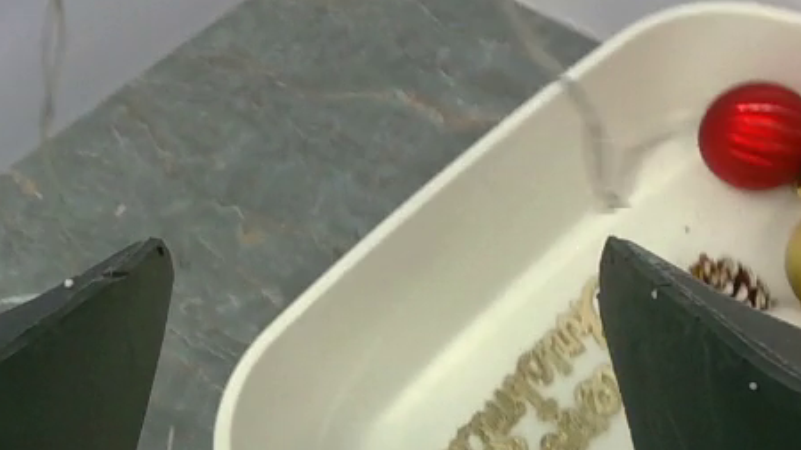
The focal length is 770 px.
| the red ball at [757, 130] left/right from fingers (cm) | 18 right |
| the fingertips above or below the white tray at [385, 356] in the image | above |
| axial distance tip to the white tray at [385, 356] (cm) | 9 |
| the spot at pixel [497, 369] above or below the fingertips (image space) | below |
